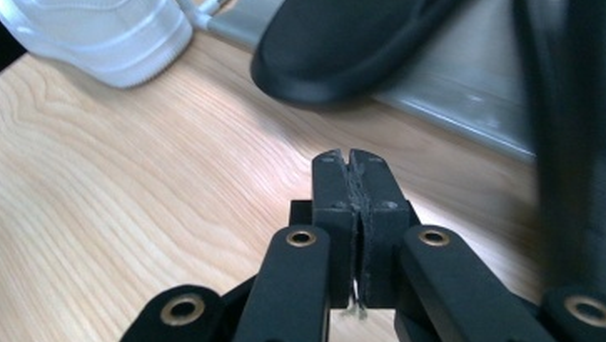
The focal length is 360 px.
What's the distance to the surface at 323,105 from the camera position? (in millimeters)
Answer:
178 mm, roughly.
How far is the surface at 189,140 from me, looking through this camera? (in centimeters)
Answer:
About 23.3 cm from the camera.
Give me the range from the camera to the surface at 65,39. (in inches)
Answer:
I'd say 9.9 in.
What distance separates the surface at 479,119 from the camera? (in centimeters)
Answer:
About 17.7 cm from the camera.
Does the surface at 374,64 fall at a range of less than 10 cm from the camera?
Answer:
No
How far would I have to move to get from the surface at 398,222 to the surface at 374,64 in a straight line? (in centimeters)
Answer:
Roughly 11.6 cm in a straight line.
